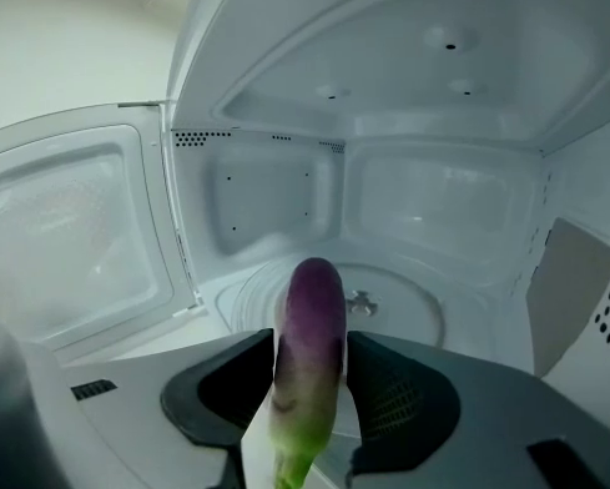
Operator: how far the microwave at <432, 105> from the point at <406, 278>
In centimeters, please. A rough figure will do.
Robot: 20 cm
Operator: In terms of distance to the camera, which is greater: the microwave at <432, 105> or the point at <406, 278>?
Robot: The point at <406, 278> is the farther one.
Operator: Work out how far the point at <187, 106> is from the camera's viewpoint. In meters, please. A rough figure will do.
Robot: Roughly 0.09 m.
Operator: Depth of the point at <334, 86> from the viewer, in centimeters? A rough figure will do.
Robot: 13 cm, roughly.
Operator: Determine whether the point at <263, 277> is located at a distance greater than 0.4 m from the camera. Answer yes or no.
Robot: no
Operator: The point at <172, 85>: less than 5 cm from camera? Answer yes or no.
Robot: no
